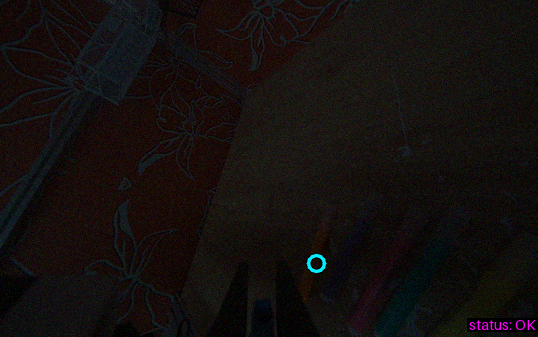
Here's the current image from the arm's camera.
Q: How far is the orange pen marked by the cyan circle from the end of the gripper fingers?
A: Something like 0.188m.
